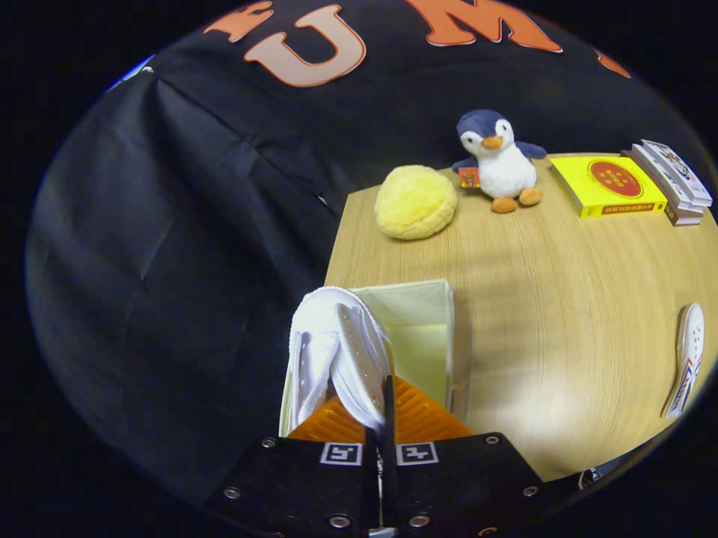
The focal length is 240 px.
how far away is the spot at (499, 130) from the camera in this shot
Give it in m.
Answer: about 0.29 m
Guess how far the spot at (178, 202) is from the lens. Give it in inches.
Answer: about 23 in
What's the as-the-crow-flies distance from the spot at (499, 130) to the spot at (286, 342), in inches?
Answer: about 37 in
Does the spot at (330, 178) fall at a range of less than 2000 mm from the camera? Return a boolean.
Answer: true
